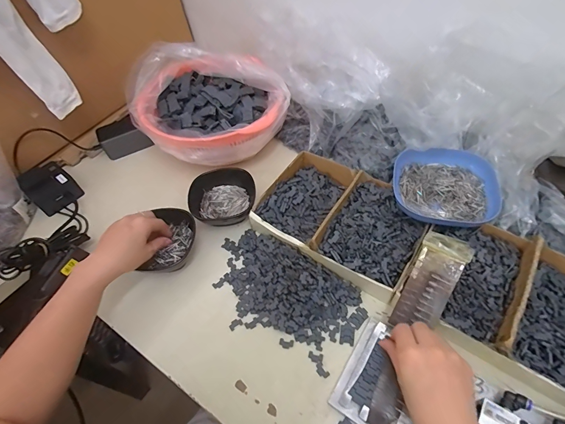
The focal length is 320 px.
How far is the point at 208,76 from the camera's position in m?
0.63

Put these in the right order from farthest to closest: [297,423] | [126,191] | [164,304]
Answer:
[126,191] > [164,304] > [297,423]

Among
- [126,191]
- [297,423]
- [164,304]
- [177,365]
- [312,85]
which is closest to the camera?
[297,423]

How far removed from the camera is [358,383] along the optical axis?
0.37 m

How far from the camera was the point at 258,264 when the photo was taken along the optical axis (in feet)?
1.55

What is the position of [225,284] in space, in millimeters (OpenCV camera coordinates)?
(-83, 106, 472)

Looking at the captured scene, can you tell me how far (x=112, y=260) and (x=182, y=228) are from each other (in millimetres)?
127

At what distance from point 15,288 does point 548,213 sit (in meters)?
0.81

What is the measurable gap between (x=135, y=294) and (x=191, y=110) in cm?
34.5

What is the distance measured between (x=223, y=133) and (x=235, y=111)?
95 millimetres

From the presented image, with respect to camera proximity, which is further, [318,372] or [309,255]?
[309,255]

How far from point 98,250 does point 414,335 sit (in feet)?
1.26

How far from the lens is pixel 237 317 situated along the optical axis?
44.3cm

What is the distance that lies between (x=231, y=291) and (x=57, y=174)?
381mm

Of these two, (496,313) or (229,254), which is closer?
(496,313)

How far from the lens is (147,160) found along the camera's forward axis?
2.160ft

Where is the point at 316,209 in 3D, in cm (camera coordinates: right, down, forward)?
(5.3, -0.4, 51.1)

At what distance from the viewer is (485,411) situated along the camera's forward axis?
0.33 m

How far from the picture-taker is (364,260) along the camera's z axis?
44.9cm

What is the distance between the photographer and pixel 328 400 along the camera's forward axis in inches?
14.78

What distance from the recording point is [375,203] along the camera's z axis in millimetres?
501

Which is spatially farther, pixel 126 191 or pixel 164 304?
pixel 126 191

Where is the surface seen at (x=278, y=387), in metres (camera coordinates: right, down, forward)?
(-0.005, 0.212, 0.391)
